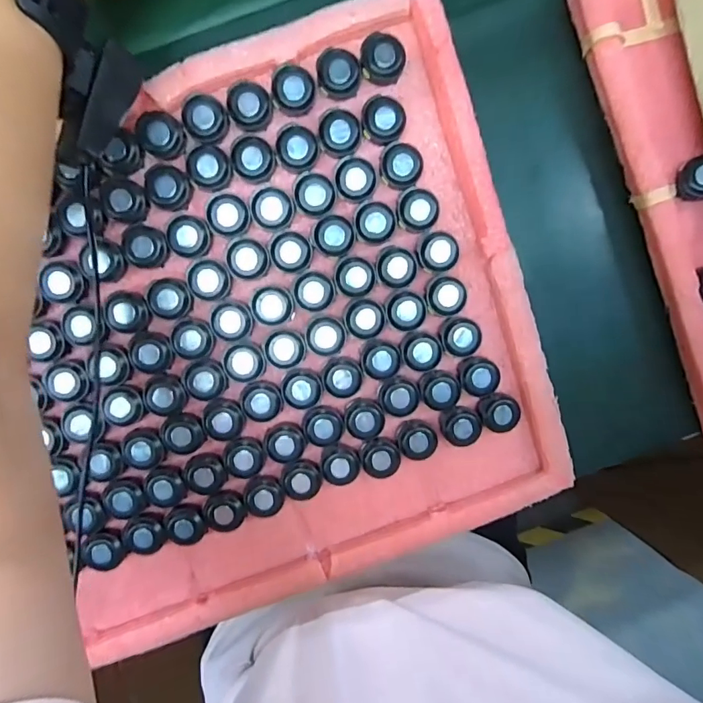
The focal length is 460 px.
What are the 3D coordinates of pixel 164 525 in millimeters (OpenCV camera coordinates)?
(-137, 128, 338)

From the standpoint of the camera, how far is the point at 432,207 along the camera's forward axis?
0.317 metres

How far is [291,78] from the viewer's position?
0.303 m

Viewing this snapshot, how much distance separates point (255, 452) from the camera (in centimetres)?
33.6

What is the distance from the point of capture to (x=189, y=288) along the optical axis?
320 mm

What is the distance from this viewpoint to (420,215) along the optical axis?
12.50 inches

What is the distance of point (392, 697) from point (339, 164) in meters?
0.325

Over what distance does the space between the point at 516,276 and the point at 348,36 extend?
7.76 inches

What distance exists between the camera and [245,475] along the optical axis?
336mm

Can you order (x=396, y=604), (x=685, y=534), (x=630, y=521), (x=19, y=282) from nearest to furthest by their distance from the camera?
(x=19, y=282) < (x=396, y=604) < (x=685, y=534) < (x=630, y=521)

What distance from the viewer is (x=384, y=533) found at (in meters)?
0.355

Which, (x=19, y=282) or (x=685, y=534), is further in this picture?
(x=685, y=534)

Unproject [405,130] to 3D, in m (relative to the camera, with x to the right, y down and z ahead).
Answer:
(0.038, -0.154, 0.322)

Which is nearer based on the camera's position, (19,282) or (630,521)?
(19,282)

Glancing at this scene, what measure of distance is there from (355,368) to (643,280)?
233 millimetres

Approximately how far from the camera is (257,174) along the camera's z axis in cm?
30.9

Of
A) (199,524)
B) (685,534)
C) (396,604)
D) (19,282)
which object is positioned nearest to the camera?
(19,282)

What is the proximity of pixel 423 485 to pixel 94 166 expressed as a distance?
323 mm

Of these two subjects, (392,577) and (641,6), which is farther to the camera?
(392,577)

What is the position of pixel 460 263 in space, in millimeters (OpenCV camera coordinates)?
(80, -65, 339)

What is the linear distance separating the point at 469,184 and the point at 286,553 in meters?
0.305

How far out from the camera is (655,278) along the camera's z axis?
0.350 m

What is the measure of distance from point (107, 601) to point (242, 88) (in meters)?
0.389
